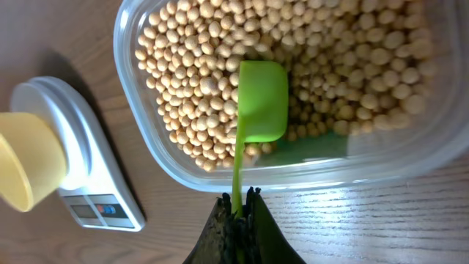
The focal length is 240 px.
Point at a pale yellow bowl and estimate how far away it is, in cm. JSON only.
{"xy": [33, 163], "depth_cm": 24.0}
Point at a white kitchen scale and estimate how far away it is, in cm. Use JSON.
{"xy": [93, 191], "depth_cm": 30.8}
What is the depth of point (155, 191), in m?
0.282
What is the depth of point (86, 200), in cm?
32.9
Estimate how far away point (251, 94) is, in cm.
11.4
